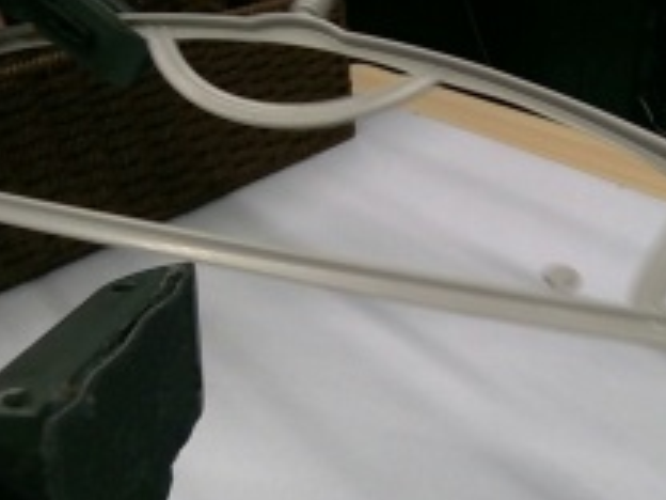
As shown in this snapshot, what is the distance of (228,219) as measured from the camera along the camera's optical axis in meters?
0.489

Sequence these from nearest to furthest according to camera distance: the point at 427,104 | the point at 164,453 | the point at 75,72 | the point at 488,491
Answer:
the point at 164,453 < the point at 488,491 < the point at 75,72 < the point at 427,104

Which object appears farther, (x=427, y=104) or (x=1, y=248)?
(x=427, y=104)

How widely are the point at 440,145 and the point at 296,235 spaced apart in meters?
0.155

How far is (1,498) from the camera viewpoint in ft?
0.220

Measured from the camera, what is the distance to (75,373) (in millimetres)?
72

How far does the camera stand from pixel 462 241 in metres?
0.433

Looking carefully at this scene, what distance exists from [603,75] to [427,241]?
3.985 ft

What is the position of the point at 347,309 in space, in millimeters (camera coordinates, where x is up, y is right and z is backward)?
(-33, 9, -393)

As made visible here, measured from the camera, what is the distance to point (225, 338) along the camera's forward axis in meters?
0.387

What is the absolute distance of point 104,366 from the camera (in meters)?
0.074

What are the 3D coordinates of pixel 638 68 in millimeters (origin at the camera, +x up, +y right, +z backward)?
(386, 653, -1419)

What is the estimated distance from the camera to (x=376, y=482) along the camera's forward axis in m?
0.294

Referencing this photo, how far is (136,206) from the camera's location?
475 millimetres

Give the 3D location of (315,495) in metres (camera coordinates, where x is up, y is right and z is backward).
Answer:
(-0.102, -0.007, -0.293)

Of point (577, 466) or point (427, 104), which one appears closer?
point (577, 466)

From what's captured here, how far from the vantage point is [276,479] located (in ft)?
0.995

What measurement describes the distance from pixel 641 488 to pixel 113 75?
272mm

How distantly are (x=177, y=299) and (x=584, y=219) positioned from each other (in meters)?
0.390

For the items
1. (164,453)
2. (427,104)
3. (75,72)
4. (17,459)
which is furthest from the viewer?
(427,104)

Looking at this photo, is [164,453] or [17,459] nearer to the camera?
[17,459]

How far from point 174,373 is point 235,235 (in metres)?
0.385

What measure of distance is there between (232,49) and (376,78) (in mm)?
267
